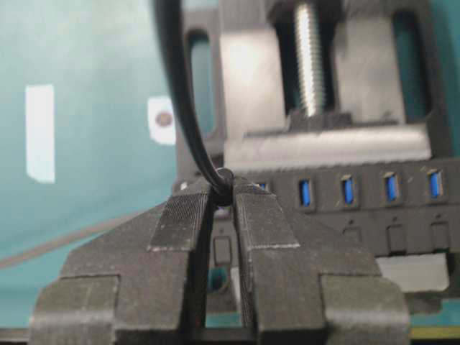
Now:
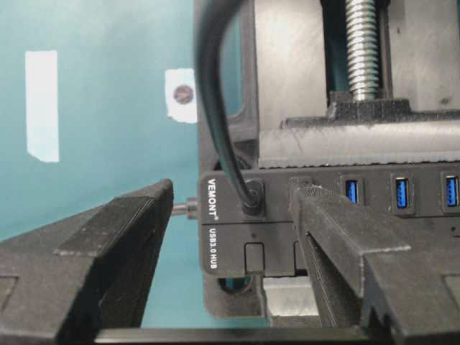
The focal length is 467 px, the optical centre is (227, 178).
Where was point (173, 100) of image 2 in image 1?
[155, 123]
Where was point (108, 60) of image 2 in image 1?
[97, 92]
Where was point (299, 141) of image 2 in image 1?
[258, 148]
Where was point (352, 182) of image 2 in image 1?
[305, 182]
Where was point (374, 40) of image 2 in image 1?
[321, 66]
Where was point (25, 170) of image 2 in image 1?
[25, 190]
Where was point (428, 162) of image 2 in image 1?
[368, 165]
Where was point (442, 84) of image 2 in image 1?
[383, 100]
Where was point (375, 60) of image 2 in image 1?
[323, 81]
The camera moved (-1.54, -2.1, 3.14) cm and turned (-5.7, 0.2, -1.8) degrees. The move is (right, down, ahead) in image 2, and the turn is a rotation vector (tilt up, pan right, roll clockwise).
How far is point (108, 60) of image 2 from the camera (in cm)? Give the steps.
In image 1: (97, 92)
Lens distortion: small
Corrected for the turn = (97, 92) rotated by (5.7, -0.2, 1.8) degrees = (96, 39)
Shift in y = 39 - 60 = -21 px
Pixels from centre = 39 - 178 = -139 px
Depth = (focal length * move down - pixels from centre * move ahead) / shift = (467 * (-2.1) - (-139) * 3.14) / (-21) = (-980.7 - (-436.46)) / (-21) = -544.24 / (-21) = 25.9 cm
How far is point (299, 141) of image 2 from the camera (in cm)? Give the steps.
In image 1: (258, 148)
Lens distortion: small
Corrected for the turn = (258, 148) rotated by (5.7, -0.2, 1.8) degrees = (258, 102)
Shift in x = 258 - 299 = -41 px
Pixels from centre = 258 - 227 = 31 px
Depth = (focal length * move right - pixels from centre * move ahead) / shift = (467 * (-1.54) - 31 * 3.14) / (-41) = (-719.18 - 97.34) / (-41) = -816.52 / (-41) = 19.9 cm
